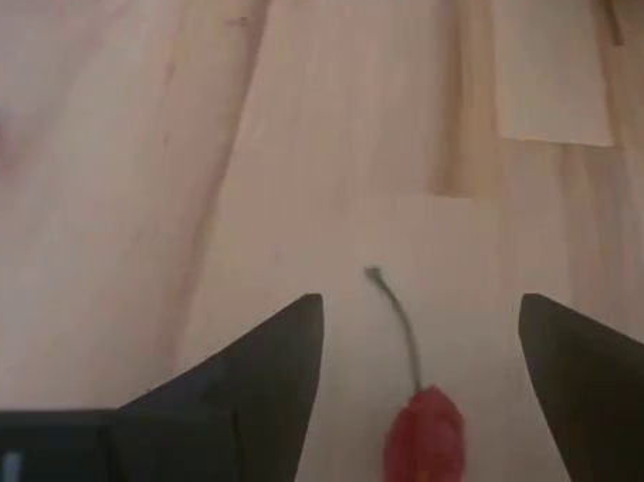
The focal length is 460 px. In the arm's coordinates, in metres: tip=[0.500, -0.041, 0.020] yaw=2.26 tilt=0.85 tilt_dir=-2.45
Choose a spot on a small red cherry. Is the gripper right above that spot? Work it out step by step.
Small red cherry: at (424, 434)
Spot straight below the gripper: (421, 336)
Gap right in the picture ≈ 0.000 m
Gap up in the picture ≈ -0.027 m
Picture right, in the arm's axes = (cos(yaw), sin(yaw)) = (cos(2.26), sin(2.26)) = (-0.636, 0.772)
Picture up, in the arm's axes = (-sin(yaw), cos(yaw)) = (-0.772, -0.636)
Move = gap right × picture right + gap up × picture up = 0.000 × (-0.636, 0.772) + (-0.027) × (-0.772, -0.636) = (0.021, 0.017) m
Target = tip + move = (0.500, -0.041) + (0.021, 0.017) = (0.521, -0.024) m
Distance to move = √(0.021² + 0.017²) = 0.027 m
Lined up (within 0.02 m)? 0.027 ≥ 0.02, so no
